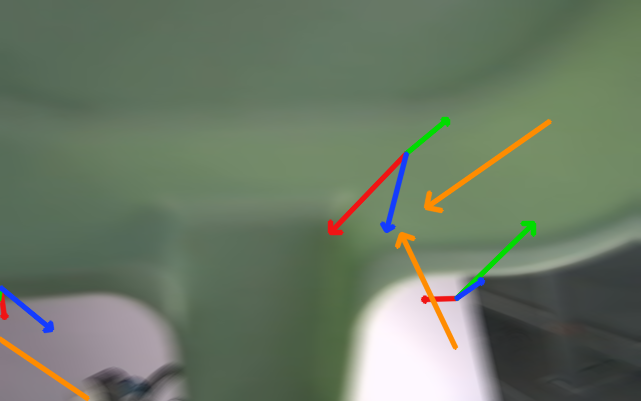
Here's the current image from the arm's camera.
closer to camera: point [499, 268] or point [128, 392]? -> point [499, 268]
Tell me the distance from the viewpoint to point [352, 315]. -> 6.7 centimeters
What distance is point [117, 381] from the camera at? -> 45.4 centimeters
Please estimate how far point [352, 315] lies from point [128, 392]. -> 48.0 centimeters
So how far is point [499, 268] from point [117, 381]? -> 47.5 centimeters
